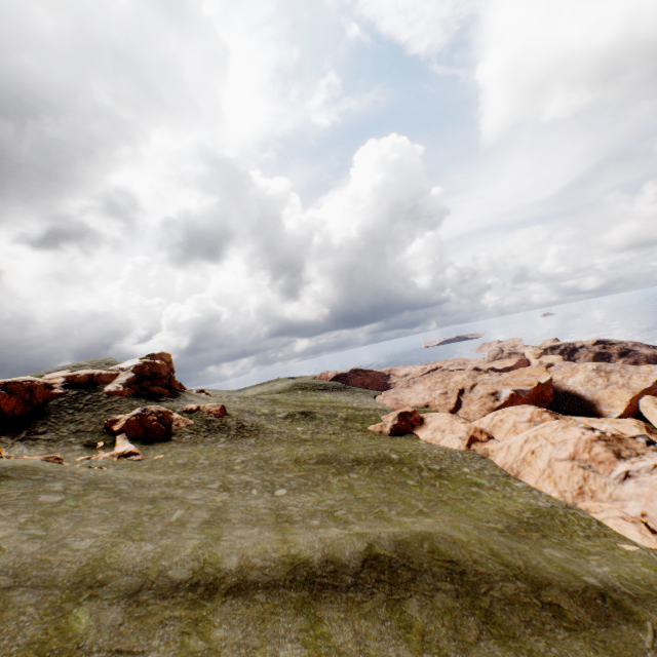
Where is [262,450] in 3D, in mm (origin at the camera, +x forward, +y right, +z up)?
(34531, -6960, -12787)

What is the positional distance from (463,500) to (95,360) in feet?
158

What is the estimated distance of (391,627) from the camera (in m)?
10.5

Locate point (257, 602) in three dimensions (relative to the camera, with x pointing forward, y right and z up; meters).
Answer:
(10.31, -2.24, -8.59)

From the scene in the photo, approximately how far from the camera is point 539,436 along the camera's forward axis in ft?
107

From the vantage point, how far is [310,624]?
9.95 metres

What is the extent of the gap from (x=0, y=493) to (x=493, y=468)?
37939mm

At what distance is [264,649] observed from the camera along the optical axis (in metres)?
8.90

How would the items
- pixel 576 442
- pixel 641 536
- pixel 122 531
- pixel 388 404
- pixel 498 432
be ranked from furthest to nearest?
pixel 388 404 > pixel 498 432 > pixel 576 442 > pixel 641 536 > pixel 122 531

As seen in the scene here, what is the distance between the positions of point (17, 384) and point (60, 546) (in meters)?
33.5

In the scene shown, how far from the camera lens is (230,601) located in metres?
10.2

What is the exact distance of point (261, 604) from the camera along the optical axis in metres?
10.3

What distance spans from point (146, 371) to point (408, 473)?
117 ft

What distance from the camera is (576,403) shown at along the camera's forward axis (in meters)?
72.3

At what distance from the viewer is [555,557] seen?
16844mm

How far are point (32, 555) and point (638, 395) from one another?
87939 millimetres

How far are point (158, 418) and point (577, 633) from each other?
36536 mm

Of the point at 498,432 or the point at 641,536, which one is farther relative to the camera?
the point at 498,432

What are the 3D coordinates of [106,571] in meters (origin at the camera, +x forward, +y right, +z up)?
(10.36, -7.01, -7.66)

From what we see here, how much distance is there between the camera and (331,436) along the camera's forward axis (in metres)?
43.4

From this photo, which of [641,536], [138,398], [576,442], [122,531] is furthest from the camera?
[138,398]

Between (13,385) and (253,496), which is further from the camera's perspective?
(13,385)

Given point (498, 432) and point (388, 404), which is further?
point (388, 404)
